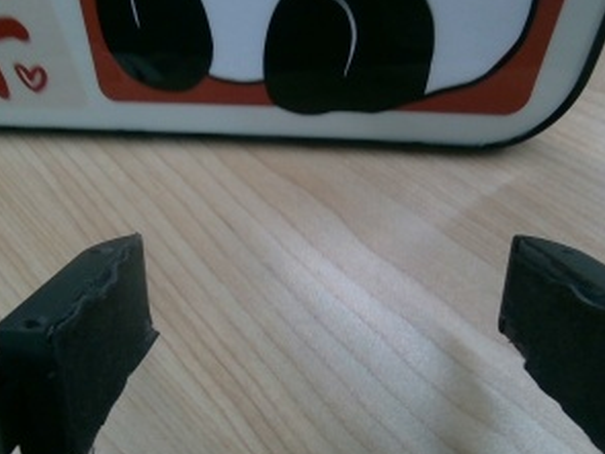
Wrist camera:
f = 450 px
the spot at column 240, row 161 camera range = 6.5 in
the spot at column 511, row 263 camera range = 3.5 in
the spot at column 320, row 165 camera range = 6.3 in
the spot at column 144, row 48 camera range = 5.8 in
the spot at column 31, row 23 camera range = 5.7 in
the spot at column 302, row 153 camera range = 6.5 in
